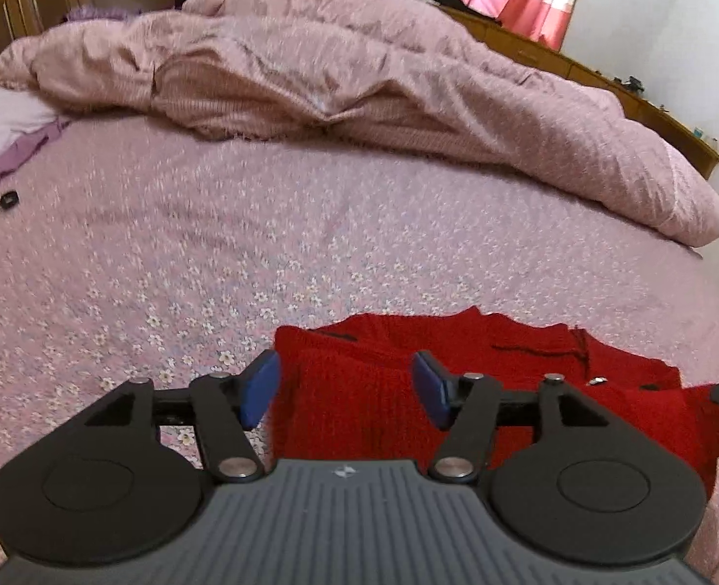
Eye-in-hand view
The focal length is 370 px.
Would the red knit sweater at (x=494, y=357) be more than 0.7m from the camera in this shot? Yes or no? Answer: No.
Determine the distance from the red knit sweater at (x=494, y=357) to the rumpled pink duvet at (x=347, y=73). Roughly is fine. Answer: ~0.49m.
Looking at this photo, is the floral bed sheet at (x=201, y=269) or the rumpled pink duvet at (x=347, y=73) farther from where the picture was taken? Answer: The rumpled pink duvet.
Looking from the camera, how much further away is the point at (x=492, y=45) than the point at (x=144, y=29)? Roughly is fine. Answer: ~1.29m.
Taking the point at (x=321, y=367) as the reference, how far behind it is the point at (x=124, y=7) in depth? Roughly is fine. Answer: ~0.63m.
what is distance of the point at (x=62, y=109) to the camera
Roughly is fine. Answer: ~0.47m.
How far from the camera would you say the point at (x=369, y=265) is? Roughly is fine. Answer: ~0.37m.
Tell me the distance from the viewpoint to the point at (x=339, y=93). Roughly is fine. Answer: ~0.51m.
